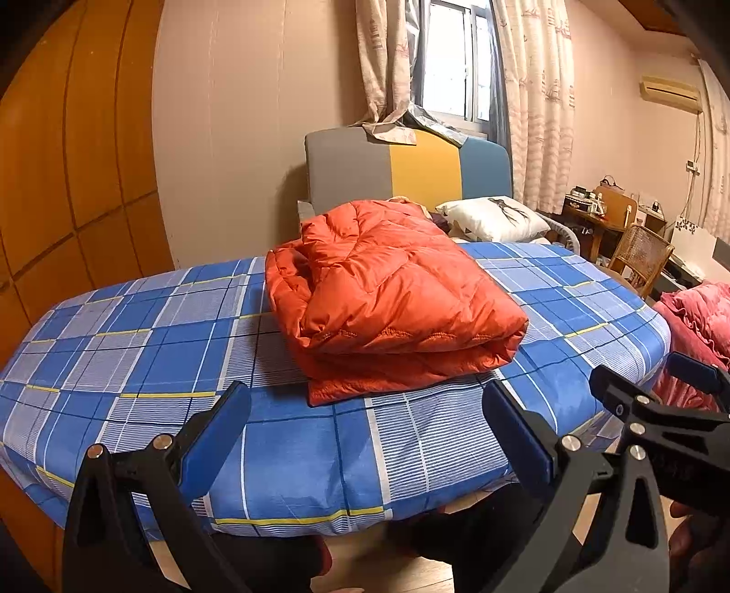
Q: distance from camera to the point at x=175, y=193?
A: The depth is 1.324 metres.
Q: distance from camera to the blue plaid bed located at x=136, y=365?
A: The depth is 0.326 metres.
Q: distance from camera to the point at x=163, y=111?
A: The depth is 1.024 metres.
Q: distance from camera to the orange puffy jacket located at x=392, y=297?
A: The depth is 0.251 metres.
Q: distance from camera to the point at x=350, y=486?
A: The depth is 0.220 metres.
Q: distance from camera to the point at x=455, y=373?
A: The depth is 0.302 metres.
